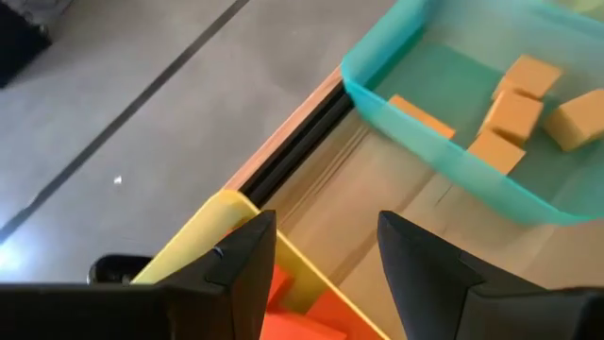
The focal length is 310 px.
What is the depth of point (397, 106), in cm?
26.4
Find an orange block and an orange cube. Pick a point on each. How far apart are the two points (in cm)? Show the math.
Orange block: pixel (330, 312), depth ≈ 21.9 cm
Orange cube: pixel (500, 154), depth ≈ 21.5 cm
Offset across the image ≈ 16.5 cm
Depth offset = 21.9 - 21.5 = 0.4 cm
Distance = sqrt(offset across the image^2 + depth offset^2) = sqrt(16.5^2 + 0.4^2) = 16.5 cm
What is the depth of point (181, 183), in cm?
135.3
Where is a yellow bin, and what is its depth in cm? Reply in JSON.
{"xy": [227, 209], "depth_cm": 24.0}
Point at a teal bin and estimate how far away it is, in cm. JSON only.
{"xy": [437, 52], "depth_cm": 29.0}
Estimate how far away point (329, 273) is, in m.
0.245
